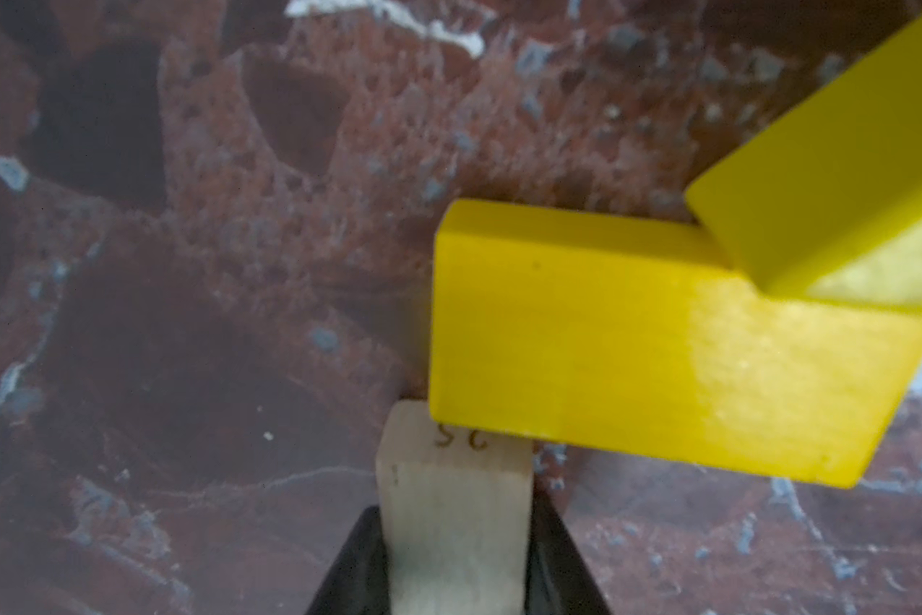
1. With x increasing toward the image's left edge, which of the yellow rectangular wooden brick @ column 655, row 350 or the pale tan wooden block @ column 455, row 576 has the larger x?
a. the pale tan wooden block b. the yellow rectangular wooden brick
a.
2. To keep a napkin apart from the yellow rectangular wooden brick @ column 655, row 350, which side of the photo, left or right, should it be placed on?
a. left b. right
a.
